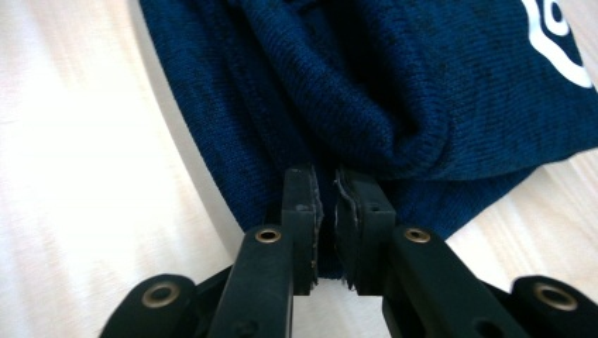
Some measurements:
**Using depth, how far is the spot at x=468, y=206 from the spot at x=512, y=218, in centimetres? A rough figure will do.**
around 4 centimetres

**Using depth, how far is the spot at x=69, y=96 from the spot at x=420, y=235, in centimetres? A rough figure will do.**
around 13 centimetres

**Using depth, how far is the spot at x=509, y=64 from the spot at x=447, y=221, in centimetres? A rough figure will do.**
around 7 centimetres

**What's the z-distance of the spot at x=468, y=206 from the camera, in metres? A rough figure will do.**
around 0.13 metres

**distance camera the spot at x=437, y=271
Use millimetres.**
around 60 millimetres

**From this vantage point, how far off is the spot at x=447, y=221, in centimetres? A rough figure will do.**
around 12 centimetres

